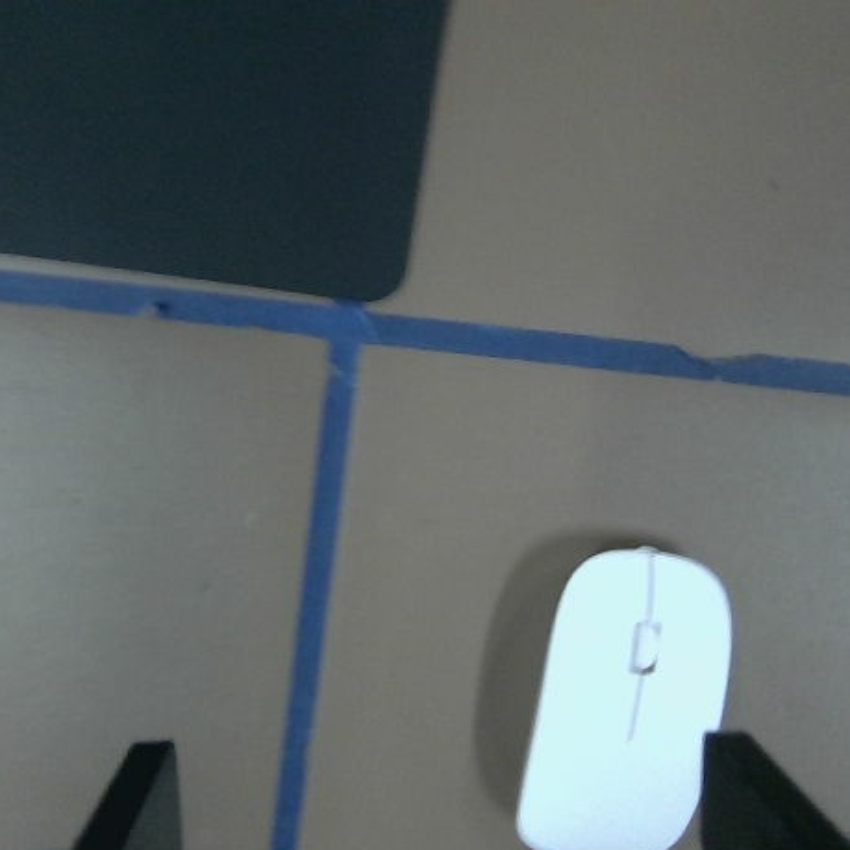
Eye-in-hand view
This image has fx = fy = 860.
Input: To grab the mouse @ column 639, row 647, do I steer left or right?
Output: right
Input: Going 20 cm along the direction the fingers point: short of the mouse @ column 639, row 647 still?
Output: No
